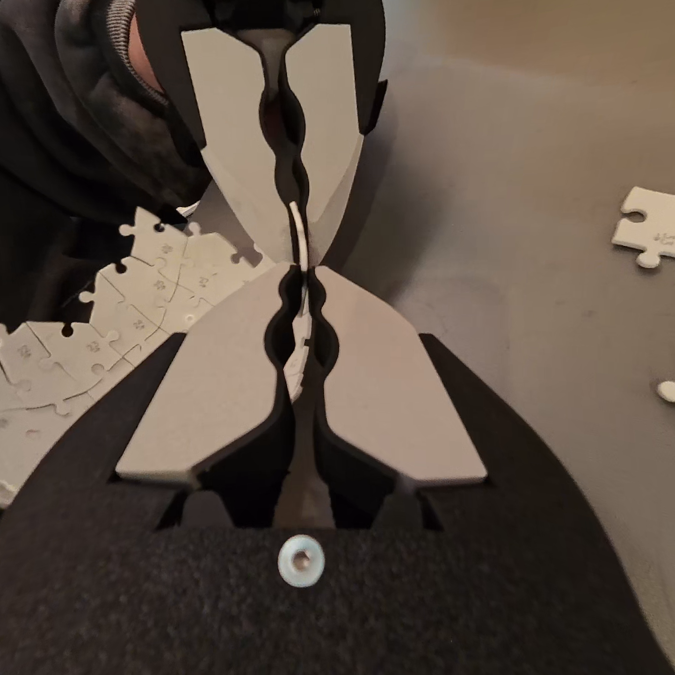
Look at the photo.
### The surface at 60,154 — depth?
The surface at 60,154 has a depth from the camera of 0.286 m.

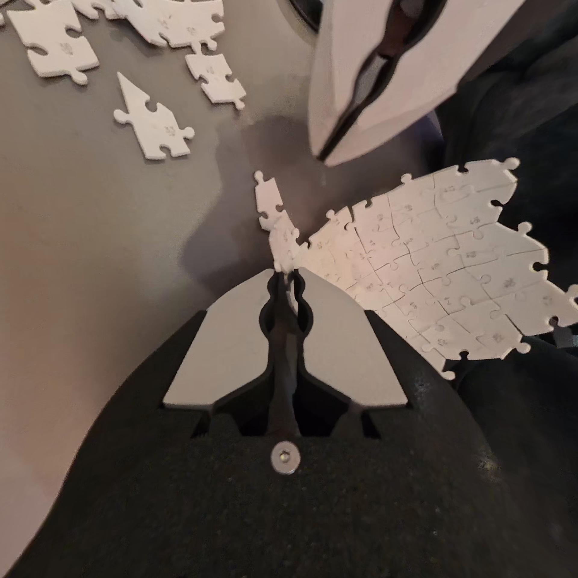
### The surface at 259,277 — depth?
The surface at 259,277 has a depth from the camera of 0.116 m.

